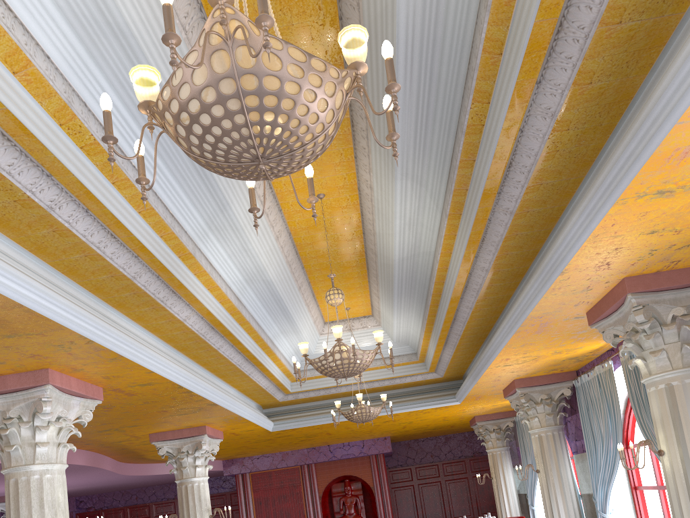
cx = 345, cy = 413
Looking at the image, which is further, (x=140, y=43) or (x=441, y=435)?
(x=441, y=435)

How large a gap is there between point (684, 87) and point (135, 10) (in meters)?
2.97

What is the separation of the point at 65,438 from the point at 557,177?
525 cm

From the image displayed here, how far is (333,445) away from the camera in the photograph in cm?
1685

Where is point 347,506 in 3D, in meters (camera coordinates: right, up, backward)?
(0.07, -2.73, -17.16)

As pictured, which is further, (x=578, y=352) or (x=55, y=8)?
(x=578, y=352)

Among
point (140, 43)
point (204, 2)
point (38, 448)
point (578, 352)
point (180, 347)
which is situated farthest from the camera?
point (578, 352)

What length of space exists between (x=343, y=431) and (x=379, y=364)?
298 centimetres

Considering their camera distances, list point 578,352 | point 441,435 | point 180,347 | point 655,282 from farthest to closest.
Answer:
point 441,435 > point 578,352 > point 180,347 > point 655,282

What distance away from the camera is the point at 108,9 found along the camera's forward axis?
3.19 m

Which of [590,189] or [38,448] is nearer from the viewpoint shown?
[590,189]

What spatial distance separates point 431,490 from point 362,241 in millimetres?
12268

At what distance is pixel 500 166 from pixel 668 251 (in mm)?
1629

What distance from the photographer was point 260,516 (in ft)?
56.0

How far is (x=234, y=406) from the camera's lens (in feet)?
30.2

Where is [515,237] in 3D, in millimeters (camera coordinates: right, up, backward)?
(1597, 1649, -5395)

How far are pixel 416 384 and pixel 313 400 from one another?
224 cm

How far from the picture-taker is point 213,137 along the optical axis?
2012 millimetres

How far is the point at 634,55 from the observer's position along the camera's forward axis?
10.4 ft

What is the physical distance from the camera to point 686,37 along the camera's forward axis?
3022 mm

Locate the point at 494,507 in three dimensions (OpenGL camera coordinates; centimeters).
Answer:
(477, -297, -1843)

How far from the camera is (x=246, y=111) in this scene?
192cm

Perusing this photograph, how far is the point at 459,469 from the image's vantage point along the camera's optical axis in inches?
735
